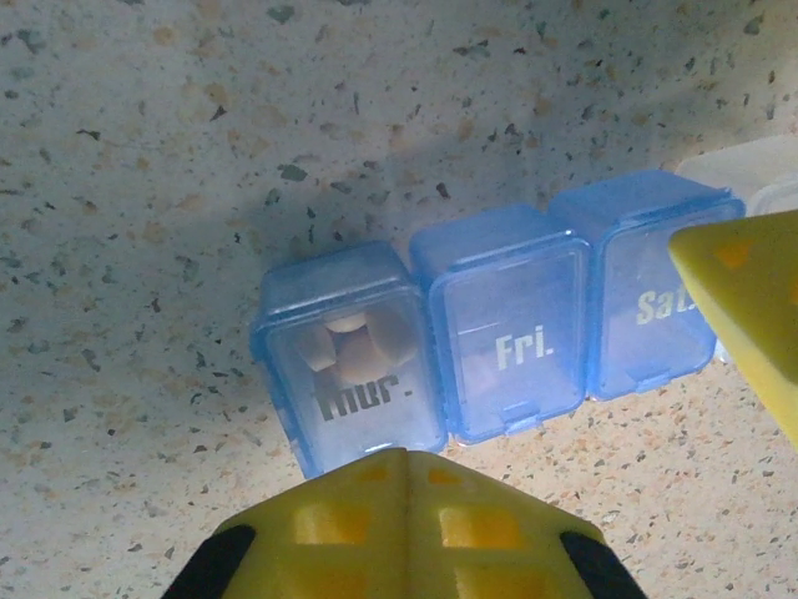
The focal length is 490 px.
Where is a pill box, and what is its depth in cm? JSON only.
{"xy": [503, 273], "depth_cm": 7.9}
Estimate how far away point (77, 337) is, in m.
0.09
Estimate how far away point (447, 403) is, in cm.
9.1
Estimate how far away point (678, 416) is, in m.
0.13
